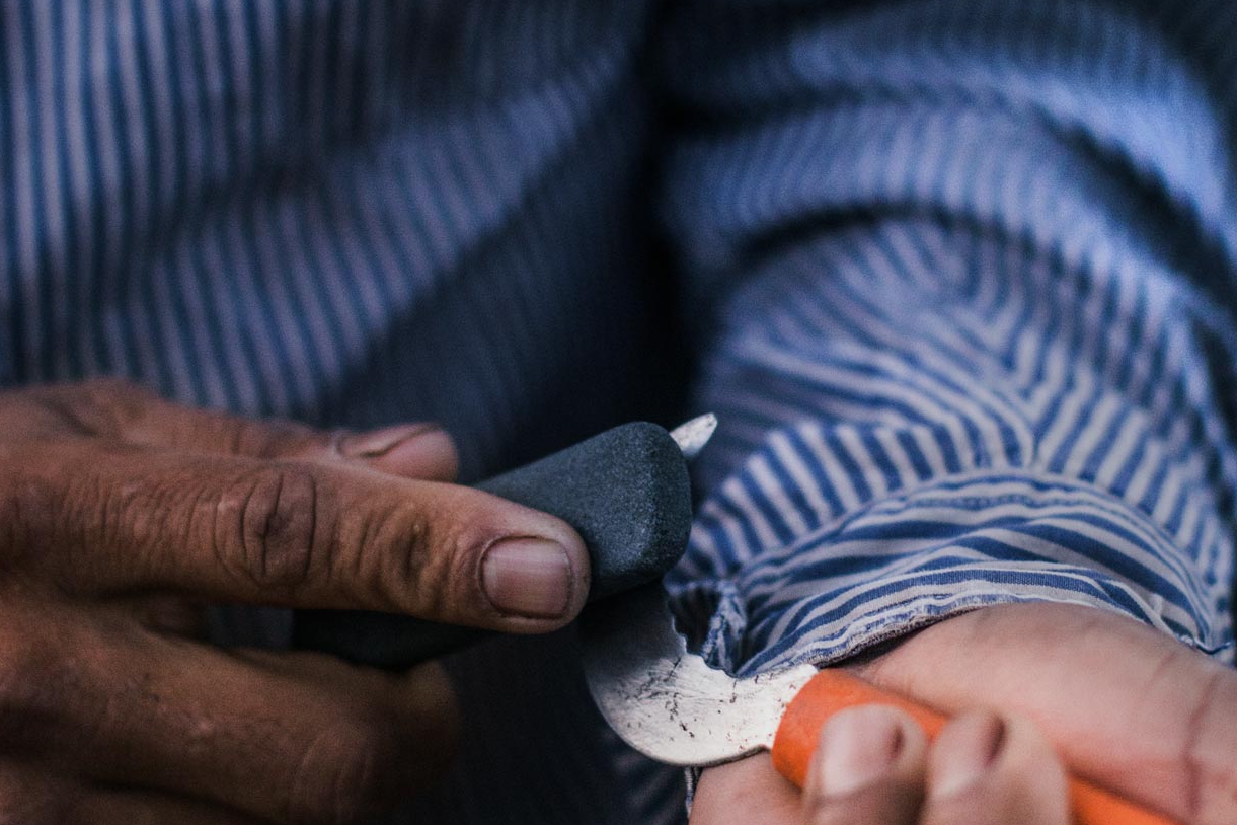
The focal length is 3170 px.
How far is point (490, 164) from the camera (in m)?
0.646
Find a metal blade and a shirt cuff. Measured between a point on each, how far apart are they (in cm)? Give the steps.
Metal blade: pixel (675, 687), depth ≈ 55.0 cm
Shirt cuff: pixel (932, 559), depth ≈ 54.3 cm
Gap across the image ≈ 4.9 cm
Depth gap = 55.0 − 54.3 = 0.7 cm
Total distance = √(gap across the image² + depth gap²) = √(4.9² + 0.7²) = 4.9 cm
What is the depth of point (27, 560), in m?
0.559
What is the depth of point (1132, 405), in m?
0.603
